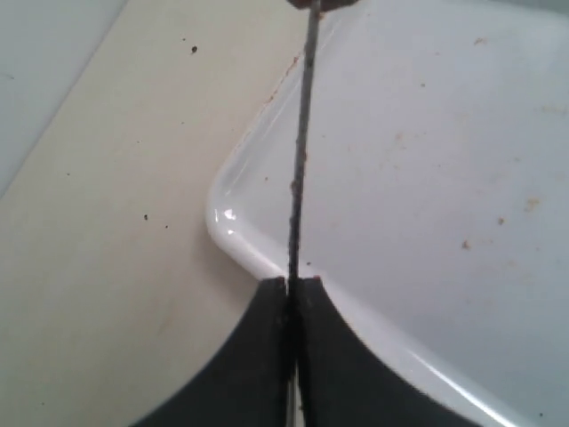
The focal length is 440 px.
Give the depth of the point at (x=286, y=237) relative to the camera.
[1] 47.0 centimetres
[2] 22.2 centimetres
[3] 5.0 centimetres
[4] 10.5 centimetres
2
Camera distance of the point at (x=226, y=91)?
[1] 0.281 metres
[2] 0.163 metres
1
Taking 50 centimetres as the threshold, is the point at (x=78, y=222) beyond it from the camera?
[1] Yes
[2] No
2
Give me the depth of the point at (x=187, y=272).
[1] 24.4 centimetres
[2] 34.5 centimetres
1
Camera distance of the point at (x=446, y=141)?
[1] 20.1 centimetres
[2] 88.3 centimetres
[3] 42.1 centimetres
1
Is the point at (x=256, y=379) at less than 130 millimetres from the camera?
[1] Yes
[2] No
1
